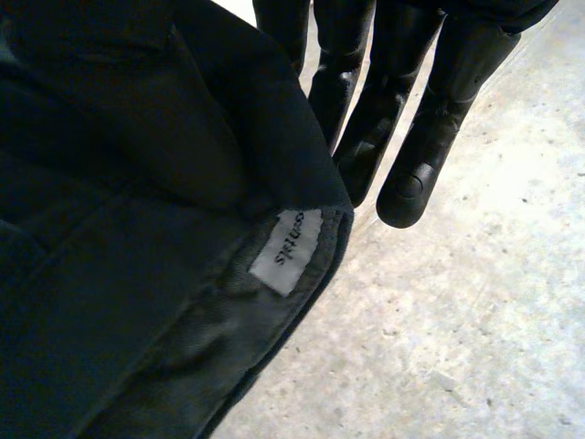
What distance separates the surface at column 571, row 214 from the surface at column 429, row 386? 43.7 centimetres
How far does the surface at column 523, row 227 lie from the point of view of this shot? 70.3 centimetres
In this picture, how far from the camera is the surface at column 330, row 360? 66.9 centimetres
Work out how far the surface at column 503, row 134 is from the surface at column 549, row 132. 9.4 centimetres
